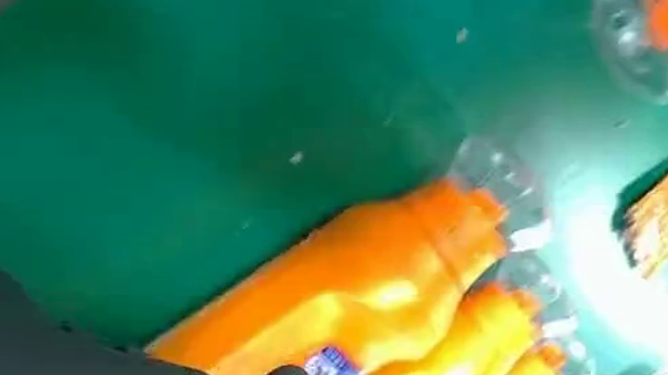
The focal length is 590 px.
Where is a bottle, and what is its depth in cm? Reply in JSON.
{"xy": [342, 309], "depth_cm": 27.5}
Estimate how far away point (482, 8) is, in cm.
25.6
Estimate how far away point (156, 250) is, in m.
0.260
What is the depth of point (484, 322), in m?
0.363
